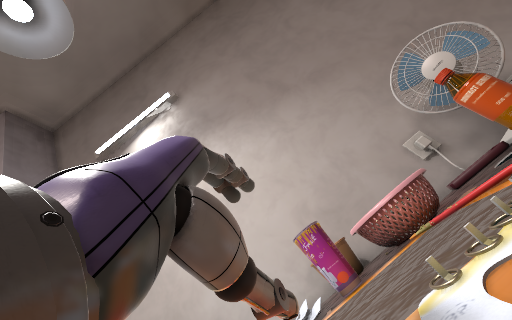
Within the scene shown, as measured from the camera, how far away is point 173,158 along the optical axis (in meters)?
0.096

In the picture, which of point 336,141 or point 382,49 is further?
point 382,49

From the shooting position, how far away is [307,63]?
3.685 feet

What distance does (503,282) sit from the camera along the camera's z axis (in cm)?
10.5

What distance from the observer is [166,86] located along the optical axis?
1422mm

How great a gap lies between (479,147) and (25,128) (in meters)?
2.345

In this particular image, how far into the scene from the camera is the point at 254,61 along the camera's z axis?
1255 mm

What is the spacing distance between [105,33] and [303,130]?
1441 millimetres

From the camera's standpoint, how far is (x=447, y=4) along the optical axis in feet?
3.290

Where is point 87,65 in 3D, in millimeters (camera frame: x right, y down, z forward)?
(-1132, -635, 1486)

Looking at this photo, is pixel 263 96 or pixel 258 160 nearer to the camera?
pixel 258 160

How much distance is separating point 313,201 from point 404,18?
98.2 centimetres

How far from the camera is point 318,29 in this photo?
1.198 metres

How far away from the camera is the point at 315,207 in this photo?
821 mm

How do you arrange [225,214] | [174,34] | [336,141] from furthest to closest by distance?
1. [174,34]
2. [336,141]
3. [225,214]

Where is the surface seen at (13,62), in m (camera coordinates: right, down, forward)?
(-1.403, -0.564, 1.280)

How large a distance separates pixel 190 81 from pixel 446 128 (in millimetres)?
1282

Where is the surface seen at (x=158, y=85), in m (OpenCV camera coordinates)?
(-0.641, -0.490, 1.454)

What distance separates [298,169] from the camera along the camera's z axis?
2.965ft

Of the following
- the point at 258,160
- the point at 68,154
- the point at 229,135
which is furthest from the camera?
the point at 68,154

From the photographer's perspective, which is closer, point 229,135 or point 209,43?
point 229,135

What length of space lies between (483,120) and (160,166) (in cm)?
107.4

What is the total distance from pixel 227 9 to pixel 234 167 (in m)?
1.763
